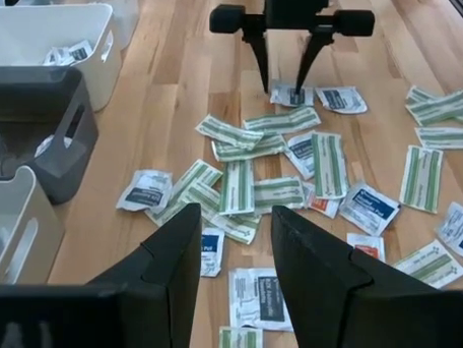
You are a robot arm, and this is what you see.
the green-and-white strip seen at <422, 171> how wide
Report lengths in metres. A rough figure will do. Just about 0.04 metres.
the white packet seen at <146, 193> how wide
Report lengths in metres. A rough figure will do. Just about 0.05 metres.
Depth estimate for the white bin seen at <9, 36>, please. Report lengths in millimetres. About 483 millimetres.
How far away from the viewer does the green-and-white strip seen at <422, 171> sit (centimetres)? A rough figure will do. Its depth is about 35 centimetres.
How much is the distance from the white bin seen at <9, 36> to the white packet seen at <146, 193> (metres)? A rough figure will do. Roughly 0.35 metres.
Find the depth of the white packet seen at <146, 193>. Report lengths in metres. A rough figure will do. Depth: 0.35 metres.
